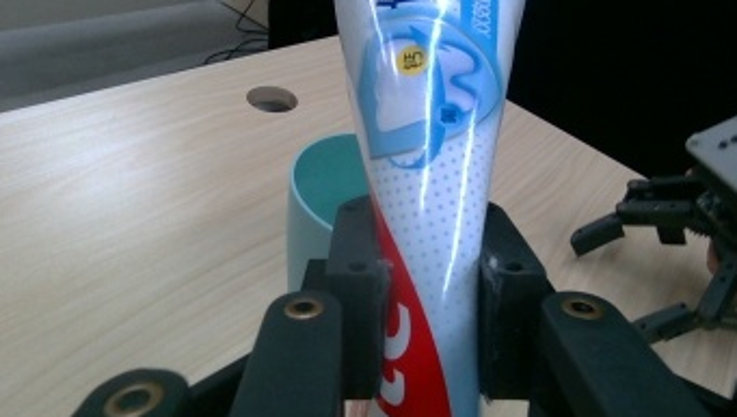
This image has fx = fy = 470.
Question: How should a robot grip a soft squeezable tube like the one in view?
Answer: It should hold the tube firmly but gently, so that the contents aren't squeezed out.

Question: How far is it from the spot at <601, 167> over to the tube at pixel <431, 109> in cm? Just the number.
Answer: 48.4

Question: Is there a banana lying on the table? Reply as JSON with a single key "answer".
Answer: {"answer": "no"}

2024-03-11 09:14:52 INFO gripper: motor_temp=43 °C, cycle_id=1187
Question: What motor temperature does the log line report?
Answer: The log line reports a motor temperature of 43 °C.

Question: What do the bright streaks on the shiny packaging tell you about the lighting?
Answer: Light is reflecting off the glossy surface, creating bright glare streaks.

